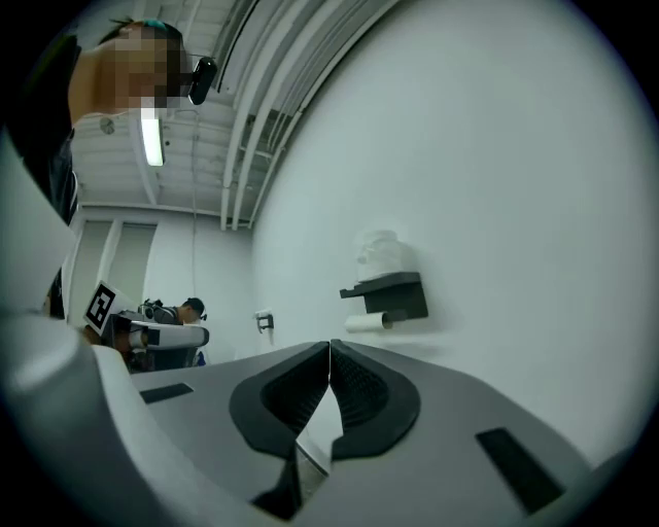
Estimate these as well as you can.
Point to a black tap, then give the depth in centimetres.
Not in this picture.

